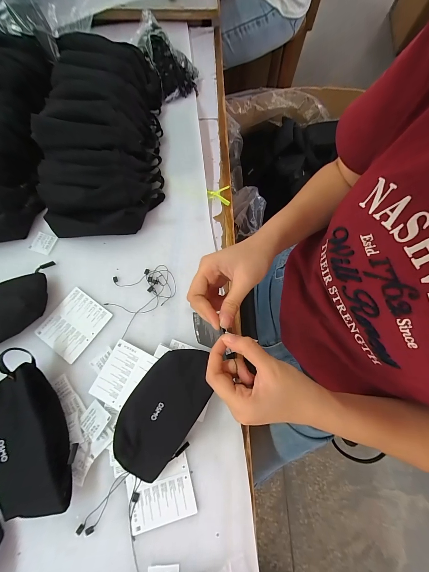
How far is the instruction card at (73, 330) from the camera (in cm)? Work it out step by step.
Endpoints: (95, 300), (52, 349)
Actual size ≈ 11.3 cm
Apparent size = √((95 - 52)² + (349 - 300)²) = 65 px
Focal length ≈ 230 px
Distance from the camera = focal length × actual size / apparent size = 230 × 11.3 / 65 = 40.0 cm
